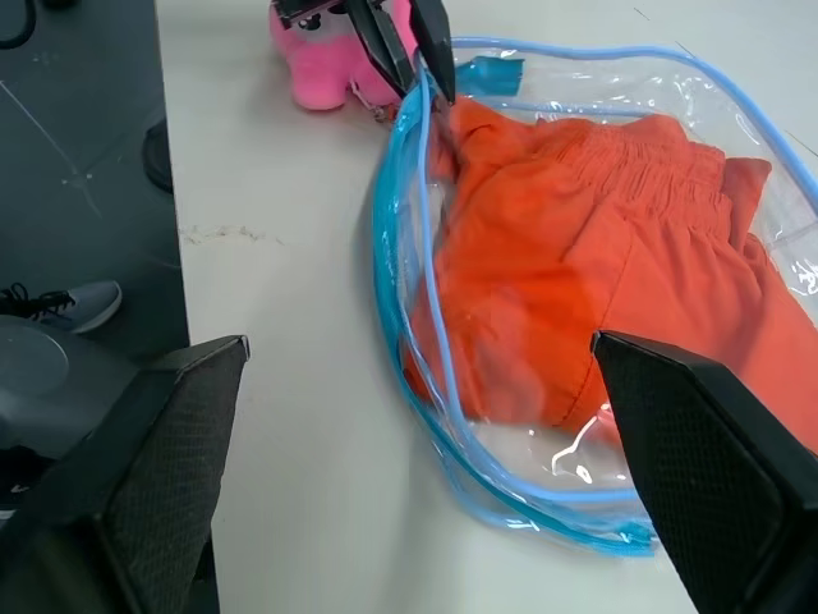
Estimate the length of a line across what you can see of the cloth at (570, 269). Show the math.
Real span: about 15.9 cm
Opposite edges: (436, 258), (786, 287)
Span in pixels = sqrt((786 - 436)^2 + (287 - 258)^2) = 351 px
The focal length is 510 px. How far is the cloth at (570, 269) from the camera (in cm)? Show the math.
Depth = focal length * real span / span in pixels = 510 * 15.9 / 351 = 23.1 cm
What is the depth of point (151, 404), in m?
0.068
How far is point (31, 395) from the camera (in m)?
0.322
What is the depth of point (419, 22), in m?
0.241
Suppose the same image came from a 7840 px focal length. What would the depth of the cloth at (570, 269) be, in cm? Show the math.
Depth = focal length * real span / span in pixels = 7840 * 15.9 / 351 = 355.1 cm
